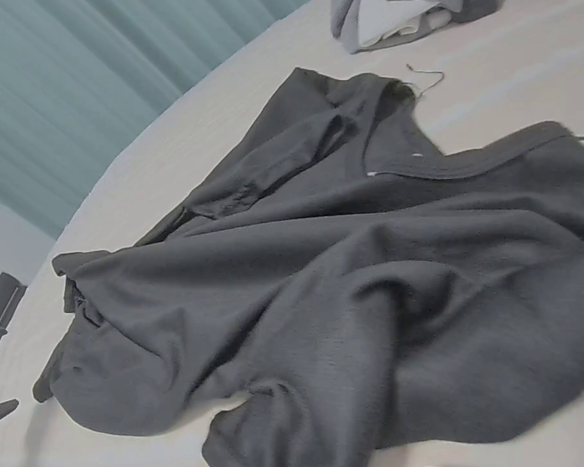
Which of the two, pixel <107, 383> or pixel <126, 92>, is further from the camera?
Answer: Pixel <126, 92> is the farther one.
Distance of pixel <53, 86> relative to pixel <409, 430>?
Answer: My estimate is 2139 mm.
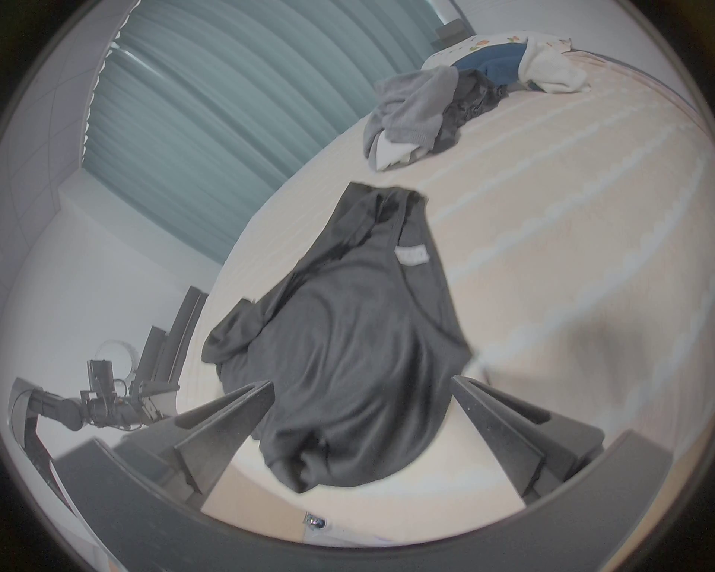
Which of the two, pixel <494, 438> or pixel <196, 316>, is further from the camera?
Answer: Pixel <196, 316> is the farther one.
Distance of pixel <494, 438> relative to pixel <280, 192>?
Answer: My estimate is 1334 mm.
